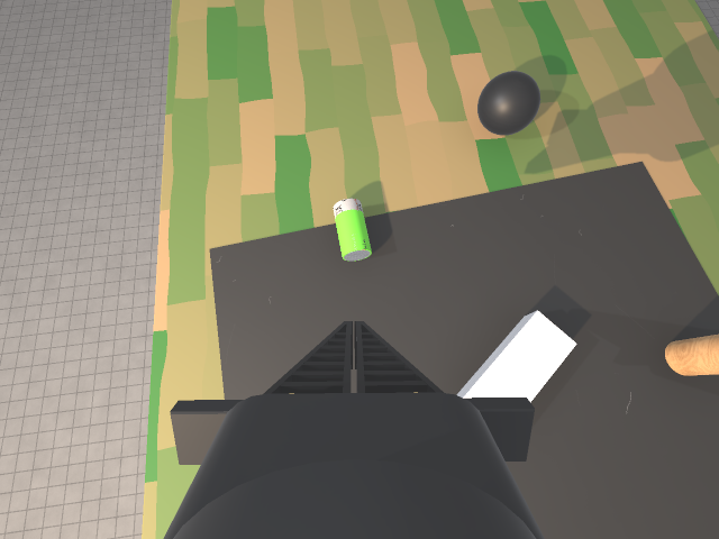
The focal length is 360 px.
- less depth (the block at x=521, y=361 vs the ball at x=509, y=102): the block
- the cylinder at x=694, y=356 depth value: 27.1 cm
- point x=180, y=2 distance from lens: 43.1 cm
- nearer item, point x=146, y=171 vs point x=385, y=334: point x=385, y=334
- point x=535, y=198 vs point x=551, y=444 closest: point x=551, y=444
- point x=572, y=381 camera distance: 29.1 cm
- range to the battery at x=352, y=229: 30.5 cm
